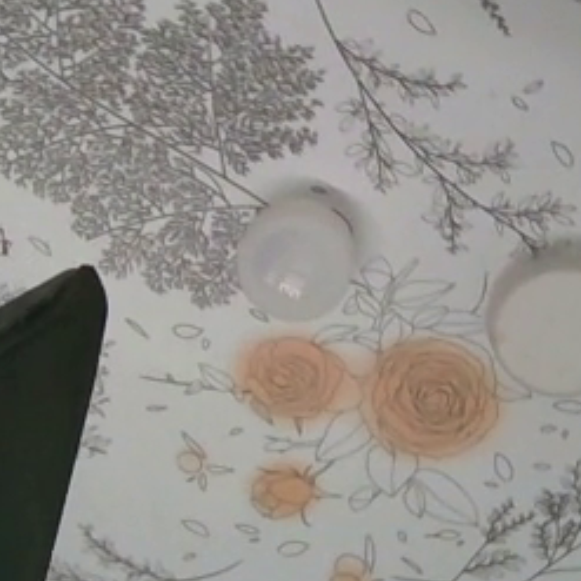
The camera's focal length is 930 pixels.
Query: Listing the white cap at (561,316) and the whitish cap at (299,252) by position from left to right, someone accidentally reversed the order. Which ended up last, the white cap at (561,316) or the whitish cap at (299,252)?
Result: The whitish cap.
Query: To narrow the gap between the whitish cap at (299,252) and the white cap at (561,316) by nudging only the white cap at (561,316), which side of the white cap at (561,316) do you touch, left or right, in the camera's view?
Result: Right.
